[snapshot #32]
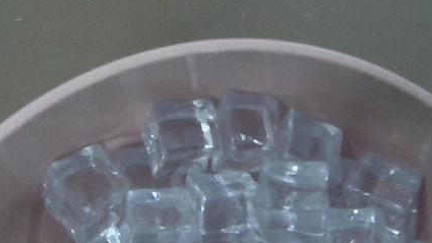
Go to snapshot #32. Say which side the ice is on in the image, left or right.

left

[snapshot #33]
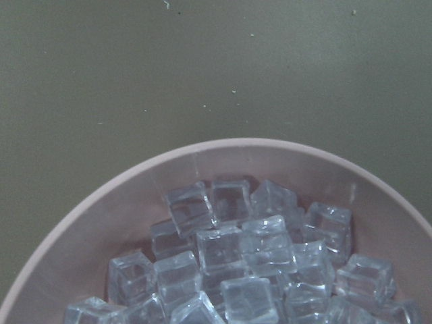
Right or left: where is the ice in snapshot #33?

left

